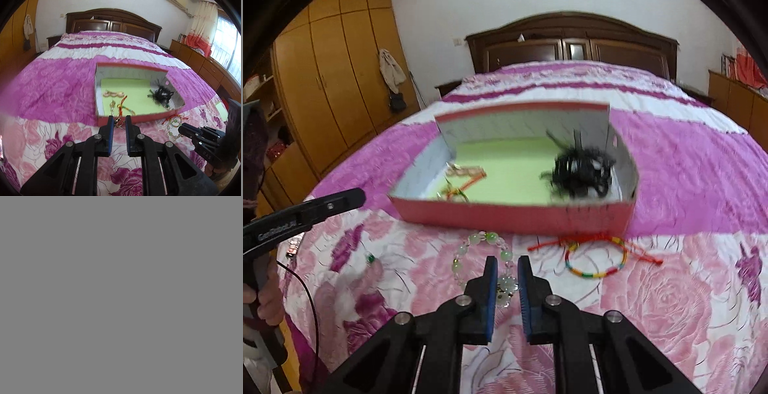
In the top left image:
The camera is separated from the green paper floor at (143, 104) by twenty-eight centimetres.
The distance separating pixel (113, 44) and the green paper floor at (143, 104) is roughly seventy-eight centimetres.
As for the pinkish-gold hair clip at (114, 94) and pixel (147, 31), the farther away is pixel (147, 31).
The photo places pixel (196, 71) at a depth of one hundred twenty-eight centimetres.
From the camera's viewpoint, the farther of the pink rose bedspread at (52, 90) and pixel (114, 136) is the pink rose bedspread at (52, 90).
